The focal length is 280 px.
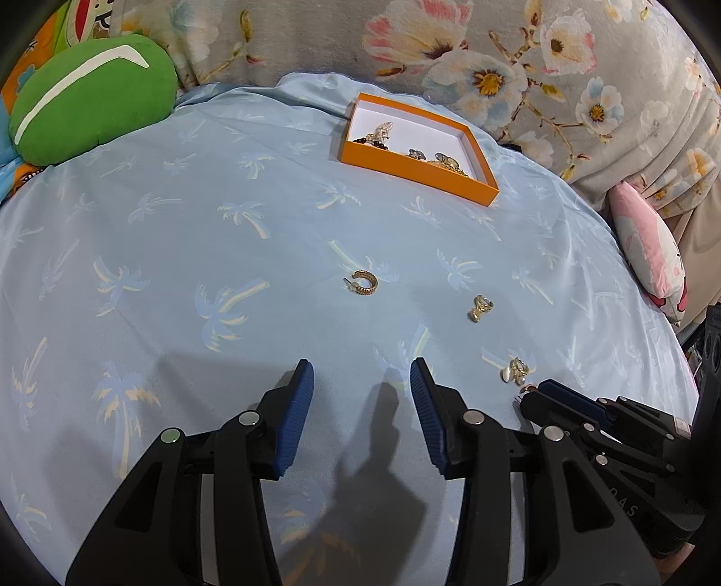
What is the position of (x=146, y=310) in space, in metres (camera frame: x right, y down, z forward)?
(-0.119, 0.010, 0.119)

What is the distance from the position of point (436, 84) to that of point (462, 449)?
1.935ft

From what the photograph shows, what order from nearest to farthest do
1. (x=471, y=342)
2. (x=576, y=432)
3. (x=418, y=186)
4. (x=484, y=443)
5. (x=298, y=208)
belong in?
1. (x=484, y=443)
2. (x=576, y=432)
3. (x=471, y=342)
4. (x=298, y=208)
5. (x=418, y=186)

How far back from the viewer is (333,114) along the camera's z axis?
38.5 cm

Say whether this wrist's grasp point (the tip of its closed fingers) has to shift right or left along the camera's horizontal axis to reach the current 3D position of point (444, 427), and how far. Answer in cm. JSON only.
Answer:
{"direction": "right", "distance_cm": 2.6}

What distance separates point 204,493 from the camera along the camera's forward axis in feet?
0.254

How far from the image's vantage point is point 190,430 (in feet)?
0.302

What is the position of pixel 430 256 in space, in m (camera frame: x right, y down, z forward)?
(0.056, -0.029, 0.217)

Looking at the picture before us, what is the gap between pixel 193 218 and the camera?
17.7 centimetres

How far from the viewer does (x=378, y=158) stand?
295 millimetres

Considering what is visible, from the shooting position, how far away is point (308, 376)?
0.112 meters

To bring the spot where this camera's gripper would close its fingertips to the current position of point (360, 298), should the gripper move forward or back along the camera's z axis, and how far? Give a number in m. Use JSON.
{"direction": "forward", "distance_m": 0.038}

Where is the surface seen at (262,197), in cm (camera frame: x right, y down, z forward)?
(-8.3, -8.1, 21.5)

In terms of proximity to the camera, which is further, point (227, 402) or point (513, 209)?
point (513, 209)

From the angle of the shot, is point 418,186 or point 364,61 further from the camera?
point 364,61

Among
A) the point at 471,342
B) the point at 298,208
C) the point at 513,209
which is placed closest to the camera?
the point at 471,342

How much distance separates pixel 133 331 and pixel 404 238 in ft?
0.675

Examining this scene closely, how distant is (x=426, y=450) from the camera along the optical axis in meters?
0.115

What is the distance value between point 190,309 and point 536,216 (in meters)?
0.461

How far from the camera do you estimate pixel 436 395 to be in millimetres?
90

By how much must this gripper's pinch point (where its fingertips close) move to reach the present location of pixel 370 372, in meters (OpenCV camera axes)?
(0.005, 0.006, 0.006)

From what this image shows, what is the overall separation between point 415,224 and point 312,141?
19.8 cm

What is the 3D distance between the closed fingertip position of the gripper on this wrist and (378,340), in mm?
25

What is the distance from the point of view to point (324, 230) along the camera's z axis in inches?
8.03

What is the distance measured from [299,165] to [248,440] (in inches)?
10.72

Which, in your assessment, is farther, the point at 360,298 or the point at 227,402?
the point at 360,298

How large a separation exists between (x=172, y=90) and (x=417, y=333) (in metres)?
0.567
